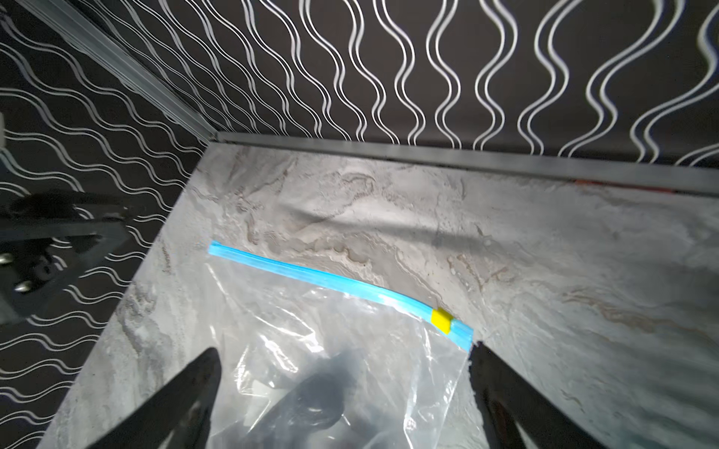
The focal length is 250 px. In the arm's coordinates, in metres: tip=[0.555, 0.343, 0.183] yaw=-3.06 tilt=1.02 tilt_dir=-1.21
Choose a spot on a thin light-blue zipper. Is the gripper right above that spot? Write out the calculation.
Thin light-blue zipper: pixel (311, 272)
Where the gripper would land: (419, 360)
Gap right in the image ~ -0.114 m
Gap up in the image ~ 0.089 m
Image right, in the arm's axes = (cos(yaw), sin(yaw)) = (cos(-3.06), sin(-3.06)) = (-0.997, -0.082)
Image up, in the arm's axes = (-sin(yaw), cos(yaw)) = (0.082, -0.997)
Move = gap right * image right + gap up * image up = -0.114 * (-0.997, -0.082) + 0.089 * (0.082, -0.997) = (0.121, -0.079) m
Target = tip + move = (0.555, 0.343) + (0.121, -0.079) = (0.676, 0.264) m
Length of the move = sqrt(0.121**2 + (-0.079)**2) = 0.145 m
Lined up (within 0.02 m)? 0.145 >= 0.02, so no
